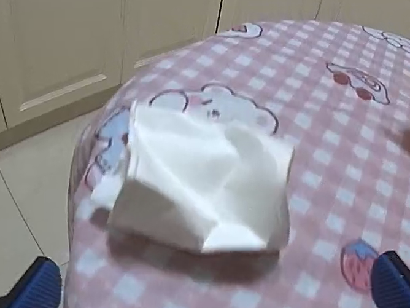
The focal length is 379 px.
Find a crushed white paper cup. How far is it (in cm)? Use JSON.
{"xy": [205, 189], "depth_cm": 17.5}
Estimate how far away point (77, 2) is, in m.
0.95
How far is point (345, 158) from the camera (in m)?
0.25
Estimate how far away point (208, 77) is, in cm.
29.2
